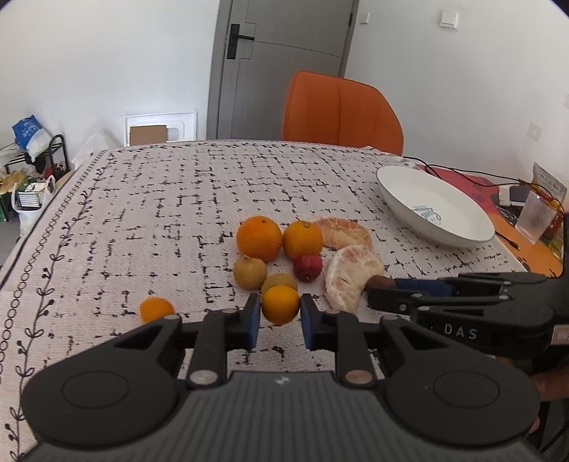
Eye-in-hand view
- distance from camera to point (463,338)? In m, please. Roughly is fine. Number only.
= 0.11
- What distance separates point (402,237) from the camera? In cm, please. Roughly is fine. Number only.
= 31
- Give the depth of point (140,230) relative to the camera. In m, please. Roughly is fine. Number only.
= 0.24
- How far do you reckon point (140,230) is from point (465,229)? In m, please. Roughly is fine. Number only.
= 0.44
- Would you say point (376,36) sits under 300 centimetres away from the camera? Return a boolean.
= True
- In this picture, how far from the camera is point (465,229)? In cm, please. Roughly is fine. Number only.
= 34
